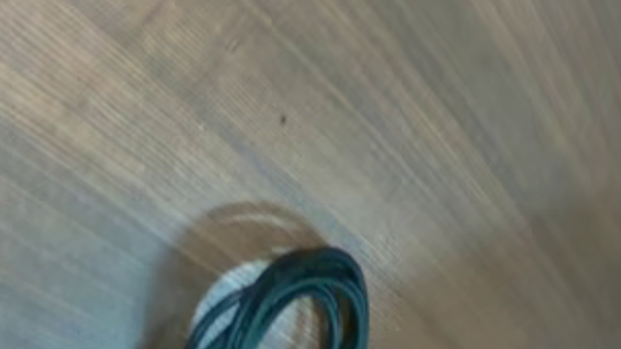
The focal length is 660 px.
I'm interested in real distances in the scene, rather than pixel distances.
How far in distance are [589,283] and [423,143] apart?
24.1 cm

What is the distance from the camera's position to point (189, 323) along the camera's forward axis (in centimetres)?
31.3

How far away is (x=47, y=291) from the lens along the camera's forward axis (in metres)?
0.266

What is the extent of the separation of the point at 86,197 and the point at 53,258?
0.093ft

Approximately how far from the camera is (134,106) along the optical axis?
0.893 ft

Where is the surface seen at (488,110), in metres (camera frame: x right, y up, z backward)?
(0.108, 0.039, -0.409)

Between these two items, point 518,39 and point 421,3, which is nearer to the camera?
point 421,3

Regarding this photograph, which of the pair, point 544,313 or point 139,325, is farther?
point 544,313

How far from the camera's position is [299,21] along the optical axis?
0.313 meters

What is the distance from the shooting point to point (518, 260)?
46.5 centimetres

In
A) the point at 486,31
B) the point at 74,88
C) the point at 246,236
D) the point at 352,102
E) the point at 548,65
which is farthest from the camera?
the point at 548,65

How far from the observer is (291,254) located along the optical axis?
0.321 metres

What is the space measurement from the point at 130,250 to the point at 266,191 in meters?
0.073

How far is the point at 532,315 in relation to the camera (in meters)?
0.492

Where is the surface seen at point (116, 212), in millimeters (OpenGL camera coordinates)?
(-83, -16, -277)

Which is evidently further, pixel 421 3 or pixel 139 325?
pixel 421 3

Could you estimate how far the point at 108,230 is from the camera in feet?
0.907

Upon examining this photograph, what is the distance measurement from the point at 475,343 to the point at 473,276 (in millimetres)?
53

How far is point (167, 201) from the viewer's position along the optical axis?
0.955 ft

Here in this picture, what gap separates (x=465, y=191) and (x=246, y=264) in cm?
15.9

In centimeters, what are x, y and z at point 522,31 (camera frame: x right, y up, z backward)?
(13.0, 8.8, -41.2)

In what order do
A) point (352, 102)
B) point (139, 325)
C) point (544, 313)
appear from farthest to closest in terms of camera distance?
point (544, 313)
point (352, 102)
point (139, 325)

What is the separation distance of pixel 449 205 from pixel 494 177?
0.140 ft
